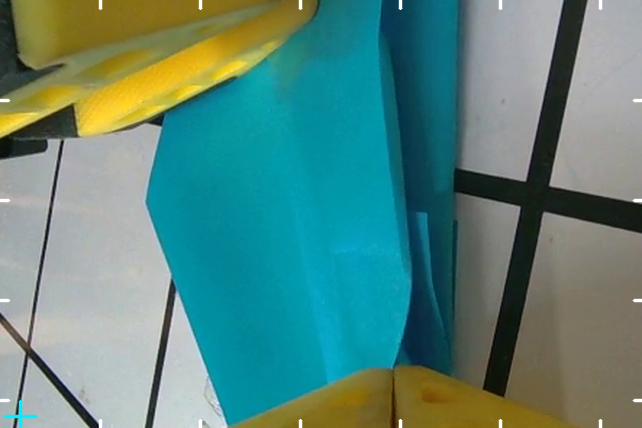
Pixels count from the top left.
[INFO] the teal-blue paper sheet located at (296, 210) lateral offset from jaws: Left by 1.9 cm
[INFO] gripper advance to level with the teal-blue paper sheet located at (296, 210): 3.5 cm
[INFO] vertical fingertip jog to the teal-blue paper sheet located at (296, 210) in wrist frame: Up by 1.5 cm
